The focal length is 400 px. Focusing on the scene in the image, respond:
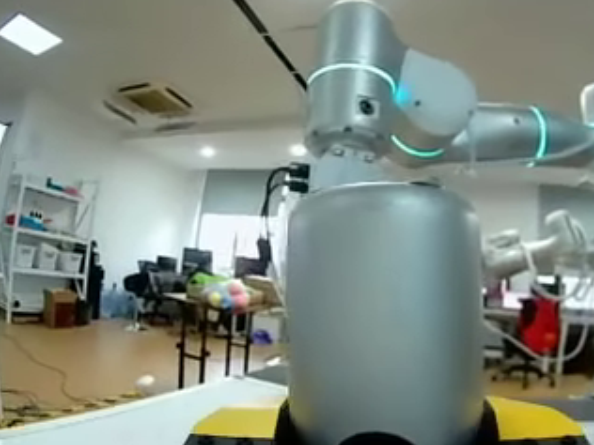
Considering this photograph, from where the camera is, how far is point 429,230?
81 mm

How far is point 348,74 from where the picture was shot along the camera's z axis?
0.393 metres

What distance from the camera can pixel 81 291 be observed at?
4.393 m

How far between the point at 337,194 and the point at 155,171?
5.919 metres

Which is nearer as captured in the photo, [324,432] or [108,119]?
[324,432]

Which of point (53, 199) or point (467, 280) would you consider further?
point (53, 199)

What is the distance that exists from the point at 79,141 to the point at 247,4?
3206 millimetres

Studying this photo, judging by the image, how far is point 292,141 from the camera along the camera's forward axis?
4678mm

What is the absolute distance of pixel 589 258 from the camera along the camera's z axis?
4.726 feet

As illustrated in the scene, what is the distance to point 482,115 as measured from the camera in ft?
1.679

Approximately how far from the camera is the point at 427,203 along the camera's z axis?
83 millimetres

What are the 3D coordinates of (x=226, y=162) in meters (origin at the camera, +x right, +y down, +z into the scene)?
(-1.031, -0.849, 5.628)

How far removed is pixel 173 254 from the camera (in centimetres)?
590.6

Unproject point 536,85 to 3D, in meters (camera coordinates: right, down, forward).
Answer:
(1.863, -1.143, 2.636)

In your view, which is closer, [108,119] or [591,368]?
[591,368]

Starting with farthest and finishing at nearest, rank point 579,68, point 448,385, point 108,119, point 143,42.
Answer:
point 108,119
point 143,42
point 579,68
point 448,385

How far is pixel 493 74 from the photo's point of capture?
2.690 metres

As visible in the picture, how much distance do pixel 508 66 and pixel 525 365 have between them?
9.916 feet

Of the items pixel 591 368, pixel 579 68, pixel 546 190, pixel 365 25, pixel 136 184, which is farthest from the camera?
pixel 136 184

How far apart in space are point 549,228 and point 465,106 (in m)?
1.116

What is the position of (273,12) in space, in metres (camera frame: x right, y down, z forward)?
(-0.232, -1.438, 2.484)

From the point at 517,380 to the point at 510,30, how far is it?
3.273 meters

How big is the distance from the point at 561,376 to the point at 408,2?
4.058m
